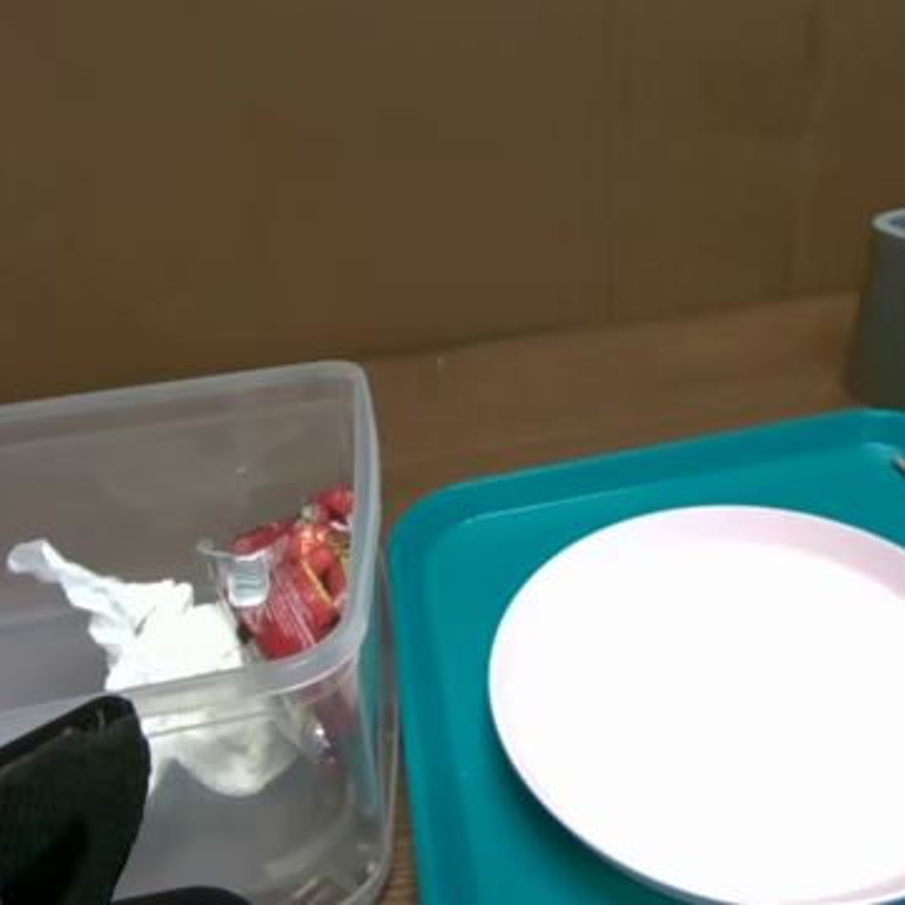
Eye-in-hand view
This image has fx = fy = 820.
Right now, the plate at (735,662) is 23.1 cm from the gripper tips.
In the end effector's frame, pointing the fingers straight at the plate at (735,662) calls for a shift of 7.4 cm to the right and 13.5 cm down.
